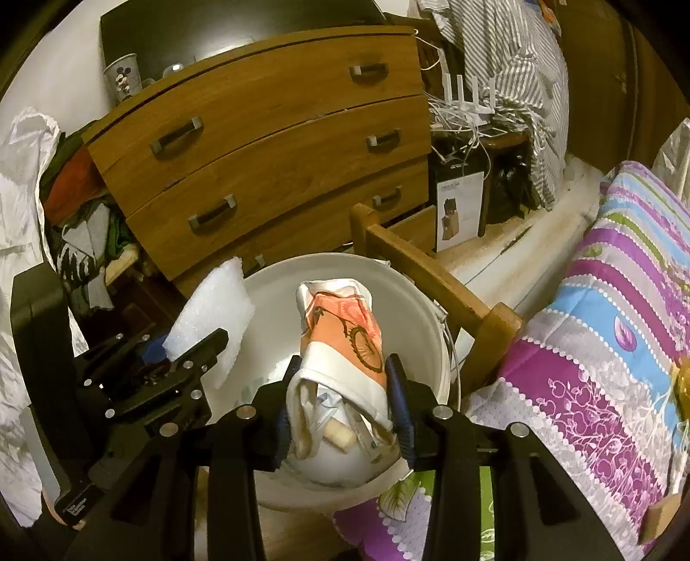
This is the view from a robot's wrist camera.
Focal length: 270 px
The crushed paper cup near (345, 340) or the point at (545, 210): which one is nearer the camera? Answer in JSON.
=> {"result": "crushed paper cup near (345, 340)"}
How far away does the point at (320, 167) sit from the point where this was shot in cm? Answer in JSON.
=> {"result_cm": 54.6}
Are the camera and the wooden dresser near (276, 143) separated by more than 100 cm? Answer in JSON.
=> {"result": false}
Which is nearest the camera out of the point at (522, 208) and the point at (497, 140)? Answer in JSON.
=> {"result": "point at (497, 140)"}
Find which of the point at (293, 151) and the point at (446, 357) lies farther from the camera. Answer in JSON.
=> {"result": "point at (293, 151)"}
